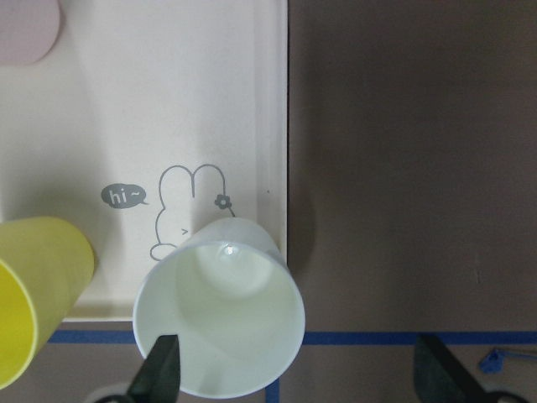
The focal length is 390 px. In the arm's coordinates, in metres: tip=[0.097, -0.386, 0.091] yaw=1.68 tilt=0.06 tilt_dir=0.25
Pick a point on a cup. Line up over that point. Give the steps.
Cup: at (224, 293)
Where the gripper would land: (297, 322)
Gap right in the picture ≈ -0.043 m
Gap up in the picture ≈ -0.020 m (measured in the arm's xy plane; from this camera angle, the point appears above the landing spot)
Picture right, in the arm's axes = (cos(yaw), sin(yaw)) = (cos(1.68), sin(1.68)) = (-0.109, 0.994)
Picture up, in the arm's axes = (-sin(yaw), cos(yaw)) = (-0.994, -0.109)
Move = gap right · picture right + gap up · picture up = -0.043 · (-0.109, 0.994) + (-0.020) · (-0.994, -0.109) = (0.025, -0.041) m
Target = tip + move = (0.097, -0.386) + (0.025, -0.041) = (0.122, -0.427) m
Length of the move = √(0.025² + (-0.041)²) = 0.048 m
Already lined up (within 0.02 m)? 0.048 ≥ 0.02, so no
